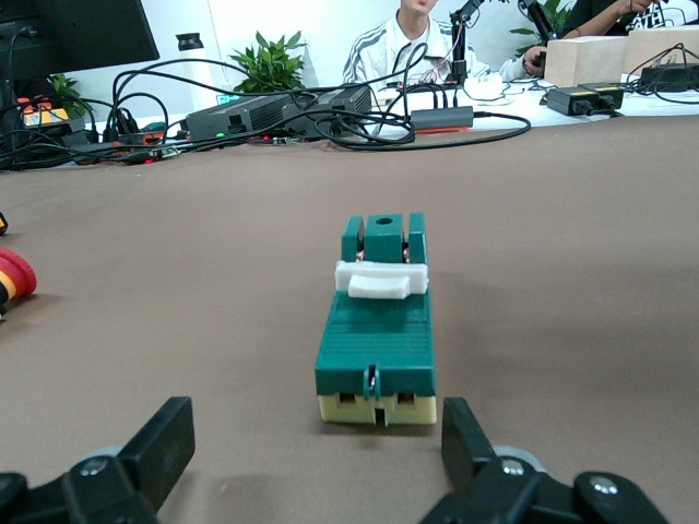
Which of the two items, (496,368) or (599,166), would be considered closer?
(496,368)

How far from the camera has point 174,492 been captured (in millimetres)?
145

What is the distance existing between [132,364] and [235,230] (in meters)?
0.168

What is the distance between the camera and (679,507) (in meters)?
0.123

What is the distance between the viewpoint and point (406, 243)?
8.28 inches

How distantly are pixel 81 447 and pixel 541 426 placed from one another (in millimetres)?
178

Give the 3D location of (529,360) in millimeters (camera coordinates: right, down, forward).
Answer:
(77, 41, 183)

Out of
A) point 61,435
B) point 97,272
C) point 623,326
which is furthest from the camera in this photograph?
point 97,272

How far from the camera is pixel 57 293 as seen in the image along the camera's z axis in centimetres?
29.3

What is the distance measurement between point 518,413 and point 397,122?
1.836 ft

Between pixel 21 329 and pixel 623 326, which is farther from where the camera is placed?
pixel 21 329

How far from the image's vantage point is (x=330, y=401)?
0.158 meters

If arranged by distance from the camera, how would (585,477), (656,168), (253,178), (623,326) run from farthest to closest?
1. (253,178)
2. (656,168)
3. (623,326)
4. (585,477)

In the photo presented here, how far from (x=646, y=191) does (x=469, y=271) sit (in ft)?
0.640

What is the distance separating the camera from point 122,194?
511 millimetres

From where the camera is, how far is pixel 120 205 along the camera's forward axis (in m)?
0.467

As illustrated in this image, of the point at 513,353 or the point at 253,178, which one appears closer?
the point at 513,353

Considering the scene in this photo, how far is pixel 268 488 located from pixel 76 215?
1.408ft

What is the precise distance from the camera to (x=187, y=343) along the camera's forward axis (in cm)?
22.3

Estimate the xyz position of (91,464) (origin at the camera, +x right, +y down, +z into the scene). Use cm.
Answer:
(-6.5, 4.9, 10.5)

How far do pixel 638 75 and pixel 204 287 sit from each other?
3.378 ft

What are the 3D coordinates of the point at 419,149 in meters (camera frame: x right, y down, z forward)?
(0.086, -0.151, 0.541)

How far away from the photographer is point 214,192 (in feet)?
1.542
